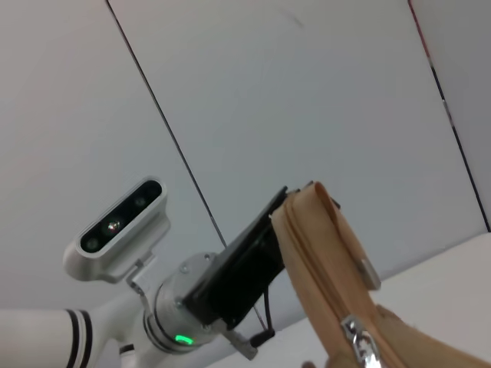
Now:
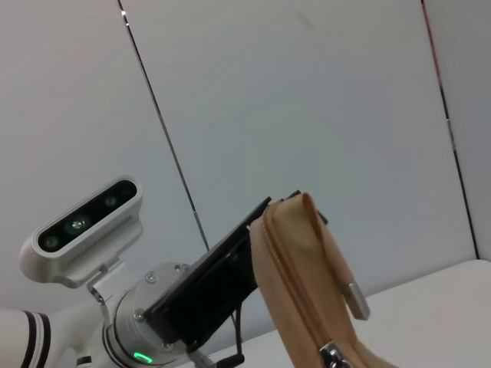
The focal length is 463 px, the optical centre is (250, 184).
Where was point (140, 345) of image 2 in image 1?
[181, 328]
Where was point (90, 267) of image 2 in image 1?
[127, 263]
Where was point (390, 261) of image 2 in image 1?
[404, 244]
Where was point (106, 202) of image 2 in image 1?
[136, 202]
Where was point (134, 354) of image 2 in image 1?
[176, 337]
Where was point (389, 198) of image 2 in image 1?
[396, 183]
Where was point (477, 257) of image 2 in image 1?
[488, 231]
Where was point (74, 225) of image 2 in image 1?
[110, 227]
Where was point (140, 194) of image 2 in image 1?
[165, 192]
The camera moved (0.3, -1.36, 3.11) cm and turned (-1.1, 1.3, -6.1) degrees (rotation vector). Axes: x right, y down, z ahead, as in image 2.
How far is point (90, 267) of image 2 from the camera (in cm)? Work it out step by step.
Match in image 1: (127, 263)
Lens distortion: small
Without the rotation = (127, 263) rotated by (1.1, -1.3, 6.1) degrees = (109, 240)
Disparity in y = 240 - 267 = -27 px
Pixels from centre = 240 - 184 = 56 px
Depth = (focal length * move down - pixels from centre * move ahead) / disparity = (463 * (-1.36) - 56 * 3.11) / (-27) = (-629.68 - 174.16) / (-27) = -803.84 / (-27) = 29.8 cm
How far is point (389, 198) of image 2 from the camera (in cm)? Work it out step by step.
Match in image 1: (396, 183)
Lens distortion: small
Without the rotation = (396, 183) rotated by (1.1, -1.3, 6.1) degrees = (384, 189)
Disparity in y = 189 - 198 = -9 px, too small to triangulate
Depth by eye ~ 69.7 cm
